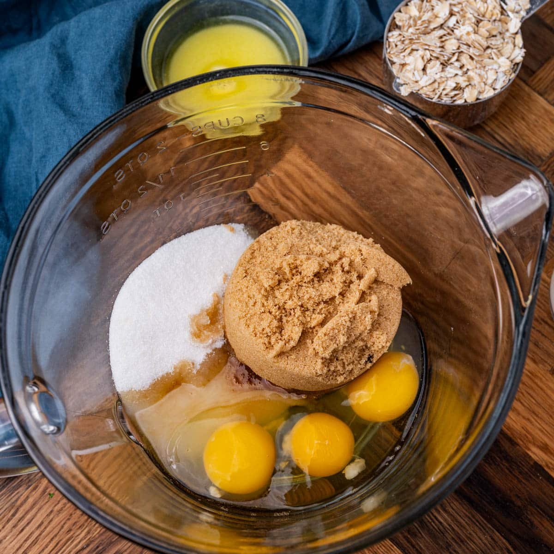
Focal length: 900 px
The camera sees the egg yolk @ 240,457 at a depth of 45cm.
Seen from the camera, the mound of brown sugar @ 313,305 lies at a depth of 44cm.
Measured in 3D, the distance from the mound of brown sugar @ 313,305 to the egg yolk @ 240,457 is 9cm.
